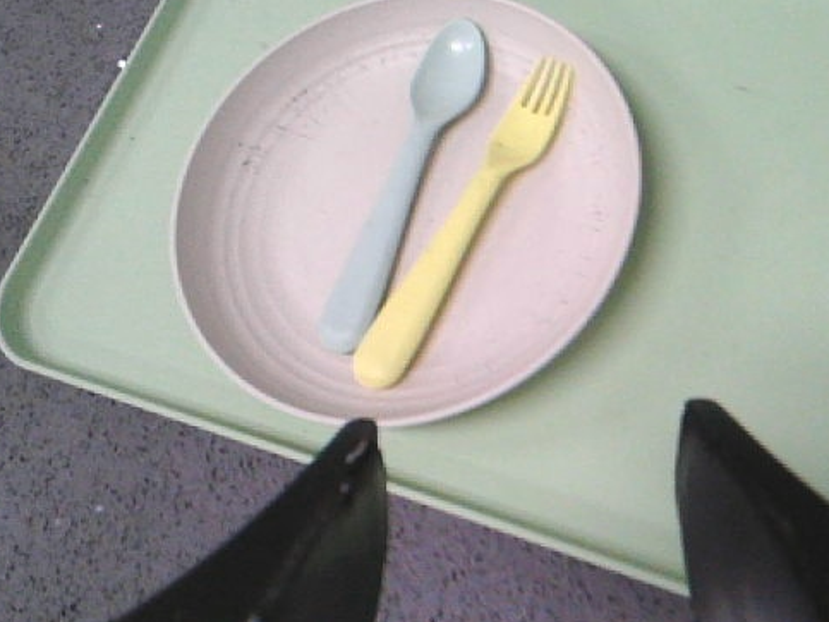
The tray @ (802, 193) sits 34 centimetres from the camera.
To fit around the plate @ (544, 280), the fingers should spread 19 centimetres.
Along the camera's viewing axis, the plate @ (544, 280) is 35 centimetres out.
